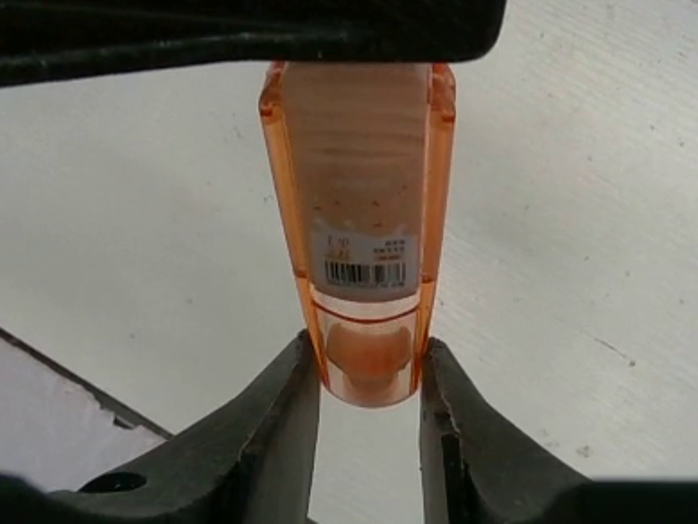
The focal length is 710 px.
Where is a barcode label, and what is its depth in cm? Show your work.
Pixel: (370, 277)
Edges: (325, 274), (406, 276)
Span in pixels = √((406 - 325)² + (276 - 274)²) = 81 px
True span ≈ 1.4 cm
Depth = focal length · true span / span in pixels = 710 · 1.4 / 81 = 12.3 cm
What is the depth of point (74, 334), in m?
0.364
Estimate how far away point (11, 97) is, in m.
0.344
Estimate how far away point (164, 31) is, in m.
0.072
